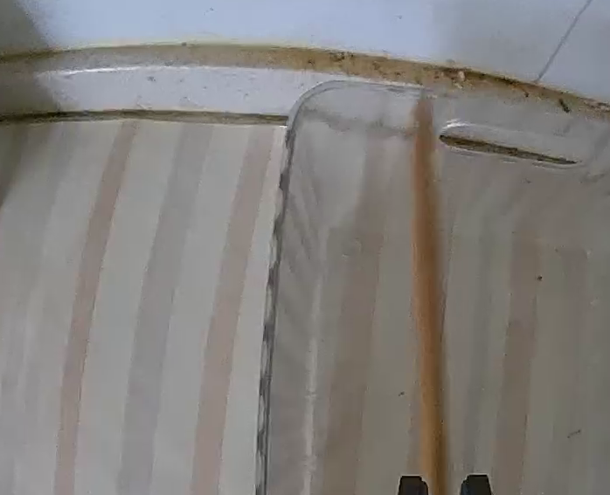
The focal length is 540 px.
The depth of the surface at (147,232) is 274 millimetres.
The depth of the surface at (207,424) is 242 millimetres.
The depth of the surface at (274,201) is 272 millimetres.
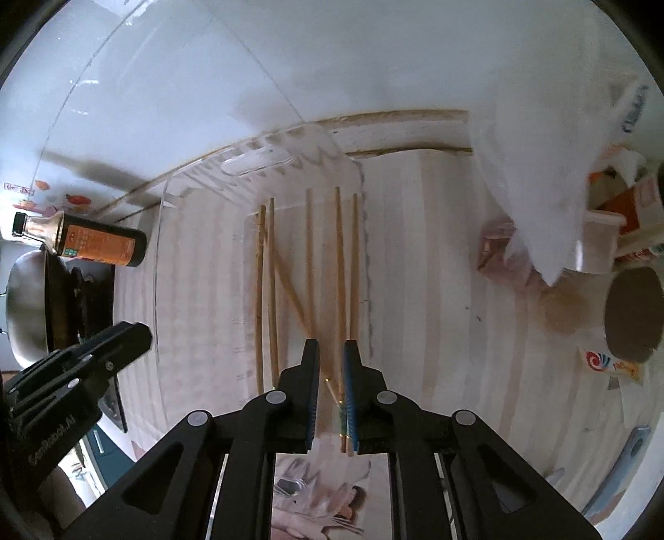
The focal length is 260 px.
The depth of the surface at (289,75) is 146 millimetres.
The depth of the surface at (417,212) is 203 millimetres.
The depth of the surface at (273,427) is 67 millimetres.
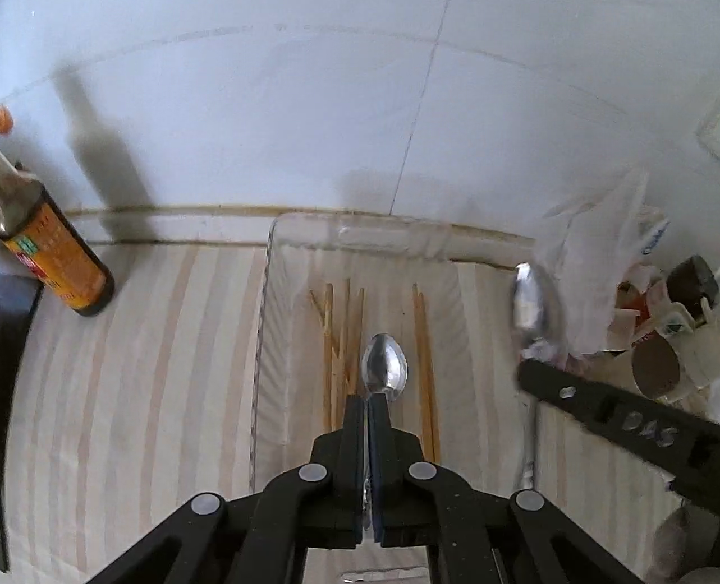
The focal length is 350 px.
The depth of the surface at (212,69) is 200 millimetres.
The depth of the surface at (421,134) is 258 millimetres.
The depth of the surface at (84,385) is 268 millimetres.
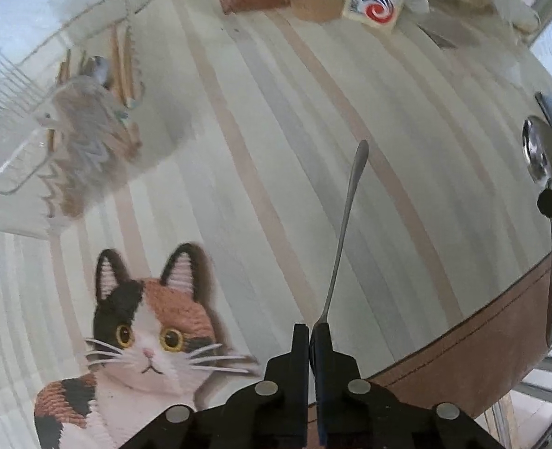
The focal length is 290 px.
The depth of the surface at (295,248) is 189 millimetres.
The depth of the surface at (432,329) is 172 millimetres.
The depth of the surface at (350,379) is 77 millimetres.
